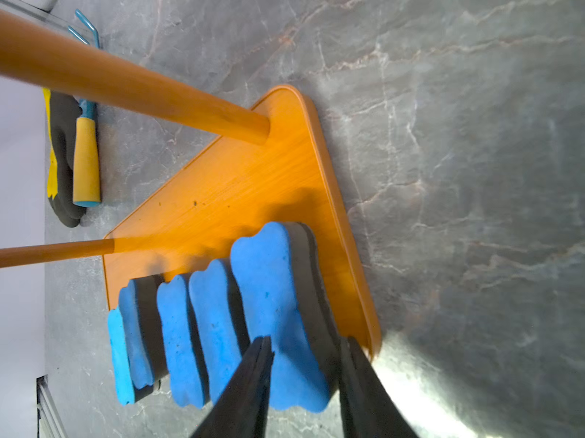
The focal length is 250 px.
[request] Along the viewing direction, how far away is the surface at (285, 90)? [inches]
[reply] 5 in
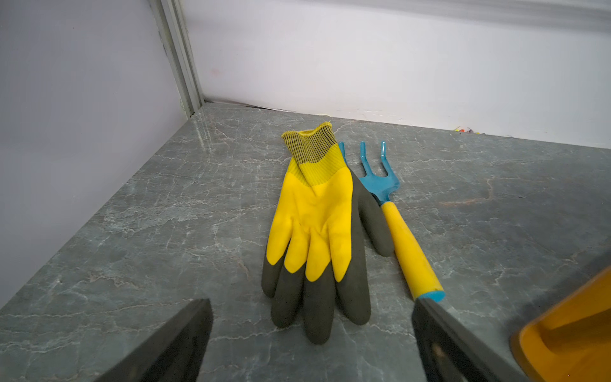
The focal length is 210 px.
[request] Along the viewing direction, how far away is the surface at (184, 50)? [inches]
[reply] 16 in
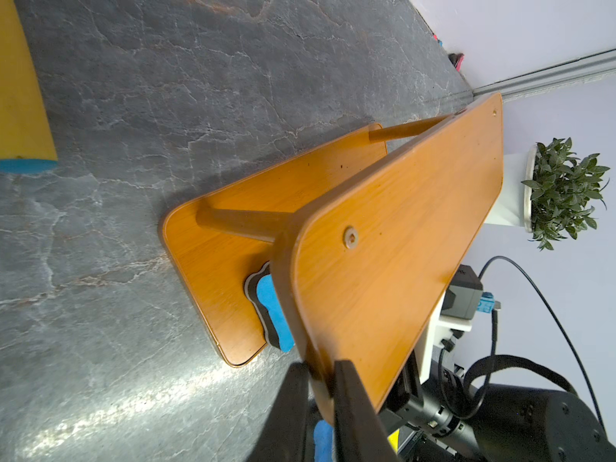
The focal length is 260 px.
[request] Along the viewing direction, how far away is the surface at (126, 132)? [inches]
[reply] 7 in
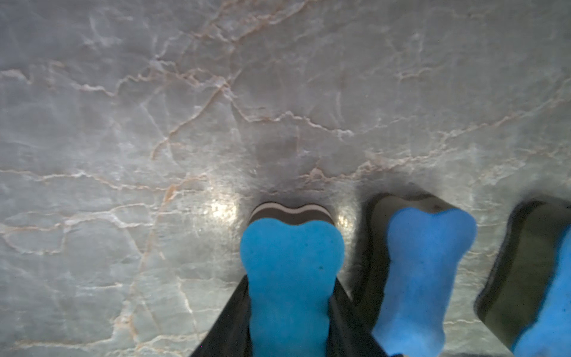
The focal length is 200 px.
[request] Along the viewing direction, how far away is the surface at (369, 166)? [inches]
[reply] 4 in
